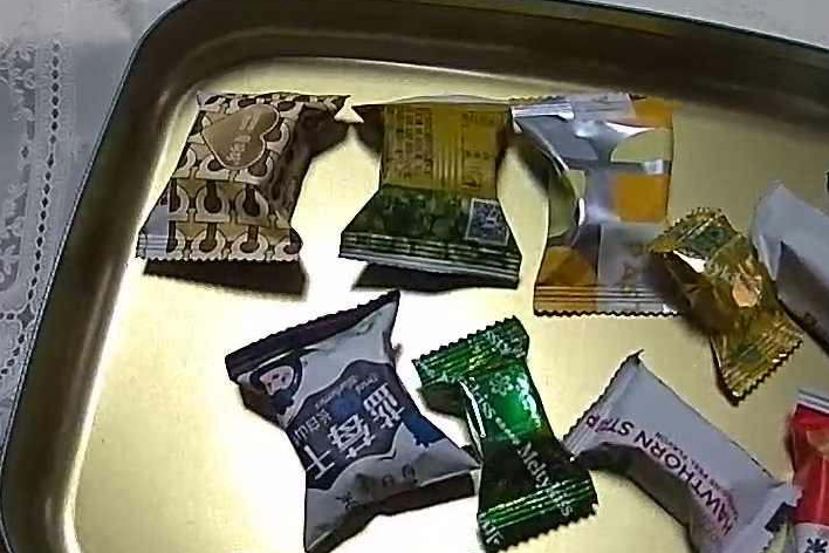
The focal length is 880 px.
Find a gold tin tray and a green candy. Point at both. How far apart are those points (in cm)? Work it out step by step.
Gold tin tray: at (143, 472), depth ~ 24.5 cm
Green candy: at (533, 487), depth ~ 22.9 cm
Offset in the image plane ~ 10.8 cm
Depth offset = 24.5 - 22.9 = 1.6 cm
Straight-line distance = sqrt(offset in the image plane**2 + depth offset**2) = sqrt(10.8**2 + 1.6**2) = 10.9 cm
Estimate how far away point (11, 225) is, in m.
0.33
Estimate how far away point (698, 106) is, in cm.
28.0
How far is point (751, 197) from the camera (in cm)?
26.7
